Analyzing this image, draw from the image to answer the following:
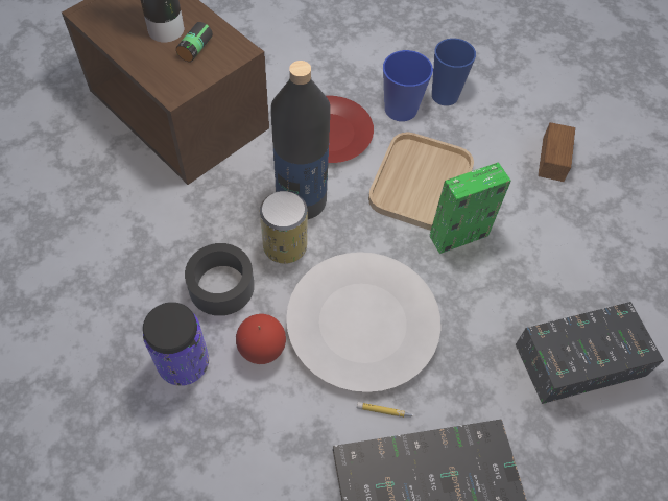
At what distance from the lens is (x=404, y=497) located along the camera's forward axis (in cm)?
96.6

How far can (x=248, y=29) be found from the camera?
57.41 inches

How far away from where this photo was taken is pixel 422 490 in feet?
3.19

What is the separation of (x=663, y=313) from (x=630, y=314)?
0.11 meters

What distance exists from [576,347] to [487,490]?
0.801ft

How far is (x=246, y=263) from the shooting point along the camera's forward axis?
43.96 inches

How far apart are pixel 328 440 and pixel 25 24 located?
3.482 ft

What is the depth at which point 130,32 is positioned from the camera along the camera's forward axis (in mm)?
1175

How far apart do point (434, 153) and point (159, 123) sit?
0.51 metres

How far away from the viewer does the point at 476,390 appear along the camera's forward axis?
1.07m

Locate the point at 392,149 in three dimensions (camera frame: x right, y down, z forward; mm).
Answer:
(107, -183, 1303)

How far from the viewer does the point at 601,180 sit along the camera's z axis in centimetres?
128.6

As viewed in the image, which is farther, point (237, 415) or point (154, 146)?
point (154, 146)

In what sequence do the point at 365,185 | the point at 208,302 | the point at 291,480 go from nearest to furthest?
the point at 291,480 < the point at 208,302 < the point at 365,185

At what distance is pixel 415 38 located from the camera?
4.787 ft

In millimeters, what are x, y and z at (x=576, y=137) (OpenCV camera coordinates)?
(447, -209, 1335)

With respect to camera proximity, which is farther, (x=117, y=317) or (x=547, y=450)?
(x=117, y=317)
